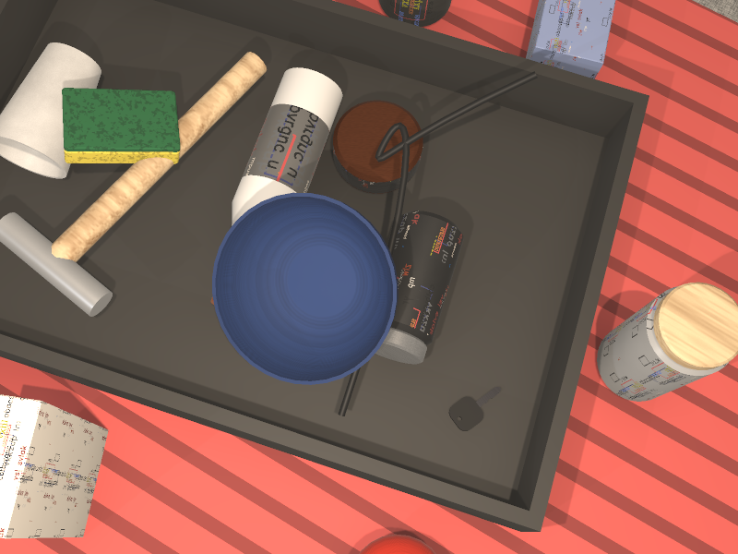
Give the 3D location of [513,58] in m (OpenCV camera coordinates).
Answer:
(0.133, -0.201, 0.764)

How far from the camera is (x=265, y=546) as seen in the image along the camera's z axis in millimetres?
703

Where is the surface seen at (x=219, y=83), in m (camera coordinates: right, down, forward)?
(-0.139, -0.179, 0.769)

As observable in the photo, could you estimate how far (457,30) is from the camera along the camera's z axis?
2.814 feet

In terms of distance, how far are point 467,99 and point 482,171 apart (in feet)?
0.260

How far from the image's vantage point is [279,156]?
740mm

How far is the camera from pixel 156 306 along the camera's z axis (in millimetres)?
758

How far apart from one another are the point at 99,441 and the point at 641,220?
21.22 inches

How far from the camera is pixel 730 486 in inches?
28.75

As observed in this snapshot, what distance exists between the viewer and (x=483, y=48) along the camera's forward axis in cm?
76.6

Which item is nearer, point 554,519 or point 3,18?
point 554,519

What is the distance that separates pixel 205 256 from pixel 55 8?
1.025 feet

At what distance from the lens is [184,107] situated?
2.684ft

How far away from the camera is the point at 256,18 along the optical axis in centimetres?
82.2

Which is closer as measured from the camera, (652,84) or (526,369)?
(526,369)

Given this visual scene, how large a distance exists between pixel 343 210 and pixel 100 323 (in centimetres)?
25.5

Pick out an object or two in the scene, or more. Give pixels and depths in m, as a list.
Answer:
- jar (421, 283): 0.707 m
- hammer (120, 198): 0.724 m

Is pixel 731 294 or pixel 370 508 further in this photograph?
pixel 731 294
